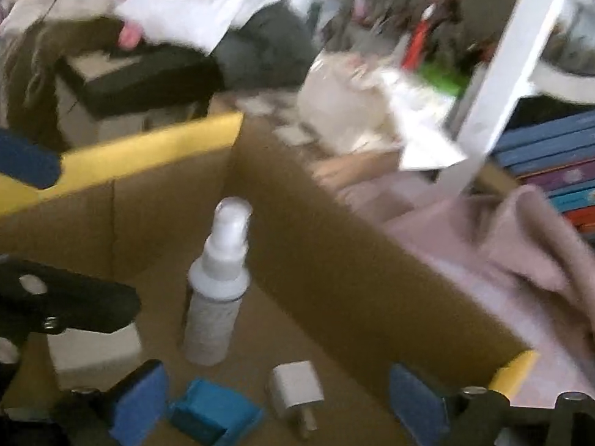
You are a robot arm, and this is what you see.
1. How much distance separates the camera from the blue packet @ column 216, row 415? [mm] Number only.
242
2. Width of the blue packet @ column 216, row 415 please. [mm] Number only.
43
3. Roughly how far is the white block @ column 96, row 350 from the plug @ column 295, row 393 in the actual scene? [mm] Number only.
116
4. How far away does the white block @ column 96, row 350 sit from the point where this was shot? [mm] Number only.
233
